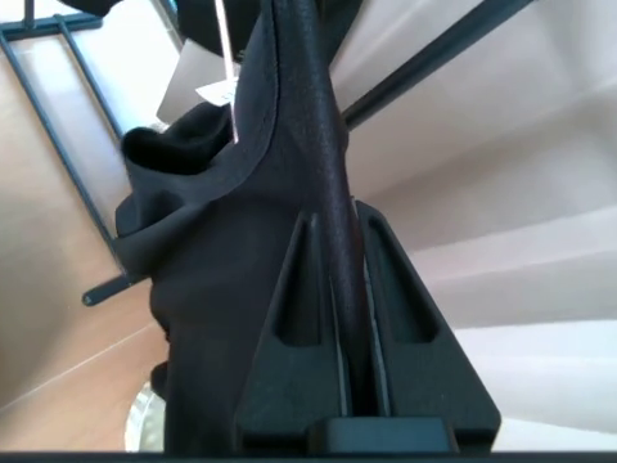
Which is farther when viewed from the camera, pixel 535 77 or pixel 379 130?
pixel 379 130

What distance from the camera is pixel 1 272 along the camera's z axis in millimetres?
1004

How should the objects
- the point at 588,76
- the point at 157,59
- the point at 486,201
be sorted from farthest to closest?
the point at 157,59 → the point at 486,201 → the point at 588,76

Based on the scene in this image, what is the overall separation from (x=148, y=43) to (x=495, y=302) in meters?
1.246

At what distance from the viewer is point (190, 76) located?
0.981m

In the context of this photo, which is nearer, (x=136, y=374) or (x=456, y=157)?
(x=456, y=157)

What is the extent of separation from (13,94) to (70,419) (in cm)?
85.5

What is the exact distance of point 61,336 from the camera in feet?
3.429

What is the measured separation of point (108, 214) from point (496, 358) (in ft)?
3.304

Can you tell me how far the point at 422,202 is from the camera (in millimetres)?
730

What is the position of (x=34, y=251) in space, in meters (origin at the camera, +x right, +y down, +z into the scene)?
(-0.697, 0.051, 1.047)

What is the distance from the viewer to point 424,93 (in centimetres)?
62.6

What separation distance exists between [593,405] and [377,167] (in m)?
0.512

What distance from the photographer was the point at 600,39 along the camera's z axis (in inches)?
18.00

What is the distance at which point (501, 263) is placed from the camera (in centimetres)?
65.2

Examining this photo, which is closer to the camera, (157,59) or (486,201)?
(486,201)

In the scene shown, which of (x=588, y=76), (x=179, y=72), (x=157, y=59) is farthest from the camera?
(x=157, y=59)

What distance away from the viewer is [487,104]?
1.889ft

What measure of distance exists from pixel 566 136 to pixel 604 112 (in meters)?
0.050

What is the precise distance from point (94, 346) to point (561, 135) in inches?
44.24

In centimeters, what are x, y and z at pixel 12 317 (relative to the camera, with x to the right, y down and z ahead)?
(-71.9, 20.8, 99.8)

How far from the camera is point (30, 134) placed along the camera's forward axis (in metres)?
1.091

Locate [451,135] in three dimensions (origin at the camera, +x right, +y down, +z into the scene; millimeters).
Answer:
(220, -147, 637)
